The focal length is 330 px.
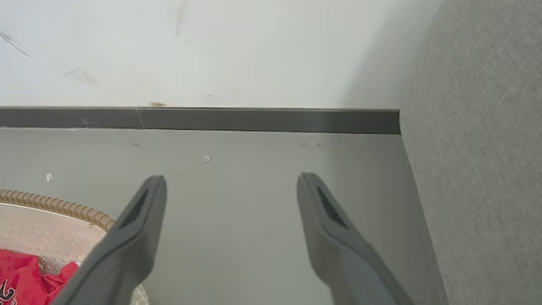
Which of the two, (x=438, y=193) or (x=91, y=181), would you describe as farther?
(x=91, y=181)

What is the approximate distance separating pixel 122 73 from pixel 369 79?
31.8cm

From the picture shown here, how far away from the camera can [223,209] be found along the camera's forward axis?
42.7 centimetres

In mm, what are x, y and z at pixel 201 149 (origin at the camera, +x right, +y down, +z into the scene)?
(-106, -5, 494)

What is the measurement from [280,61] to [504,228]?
291 mm

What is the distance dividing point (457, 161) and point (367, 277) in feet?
0.672

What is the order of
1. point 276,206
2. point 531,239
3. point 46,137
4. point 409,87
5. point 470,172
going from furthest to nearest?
point 46,137
point 276,206
point 409,87
point 470,172
point 531,239

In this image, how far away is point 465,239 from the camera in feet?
0.757

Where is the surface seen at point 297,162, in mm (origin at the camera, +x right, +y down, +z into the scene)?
(35, 15, 476)

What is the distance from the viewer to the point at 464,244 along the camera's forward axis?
232mm

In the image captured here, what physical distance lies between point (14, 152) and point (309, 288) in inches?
20.13

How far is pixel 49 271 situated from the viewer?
0.322m

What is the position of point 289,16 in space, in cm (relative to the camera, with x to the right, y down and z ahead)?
(1.8, -14.6, 37.3)

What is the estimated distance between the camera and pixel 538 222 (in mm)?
173

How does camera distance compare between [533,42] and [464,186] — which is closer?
[533,42]

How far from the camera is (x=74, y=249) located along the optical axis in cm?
28.4

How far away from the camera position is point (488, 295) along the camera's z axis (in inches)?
8.01

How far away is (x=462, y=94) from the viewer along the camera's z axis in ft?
0.816

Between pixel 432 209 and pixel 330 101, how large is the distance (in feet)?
0.714

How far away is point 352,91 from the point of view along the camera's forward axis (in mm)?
451

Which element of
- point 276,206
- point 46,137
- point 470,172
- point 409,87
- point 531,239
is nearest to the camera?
point 531,239

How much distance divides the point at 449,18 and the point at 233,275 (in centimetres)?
31.1

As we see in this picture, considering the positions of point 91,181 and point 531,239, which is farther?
point 91,181
